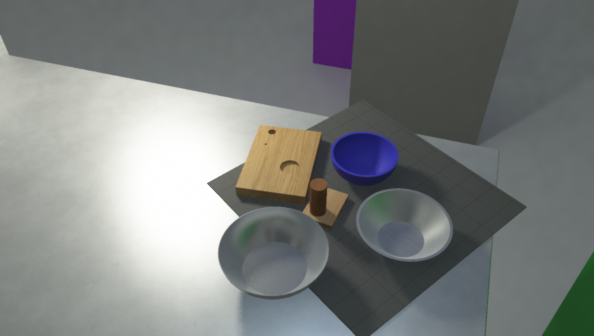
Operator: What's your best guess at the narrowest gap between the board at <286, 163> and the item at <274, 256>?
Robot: 6.8 centimeters
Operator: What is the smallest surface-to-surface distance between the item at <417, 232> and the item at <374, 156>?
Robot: 2.5 centimeters
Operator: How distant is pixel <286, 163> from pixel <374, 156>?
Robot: 15.9 centimeters
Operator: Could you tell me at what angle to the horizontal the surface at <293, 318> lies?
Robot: 0 deg
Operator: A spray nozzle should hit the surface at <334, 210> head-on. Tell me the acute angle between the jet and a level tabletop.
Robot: 89 deg
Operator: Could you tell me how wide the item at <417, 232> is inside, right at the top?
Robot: 13.6 centimeters
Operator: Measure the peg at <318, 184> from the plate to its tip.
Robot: 6.1 centimeters
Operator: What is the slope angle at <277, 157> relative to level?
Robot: 0 deg
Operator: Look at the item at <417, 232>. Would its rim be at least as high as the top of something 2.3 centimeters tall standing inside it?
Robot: yes
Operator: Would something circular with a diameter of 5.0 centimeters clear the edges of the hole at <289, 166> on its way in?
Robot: no
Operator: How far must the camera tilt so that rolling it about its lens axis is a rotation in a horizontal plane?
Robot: 46 deg
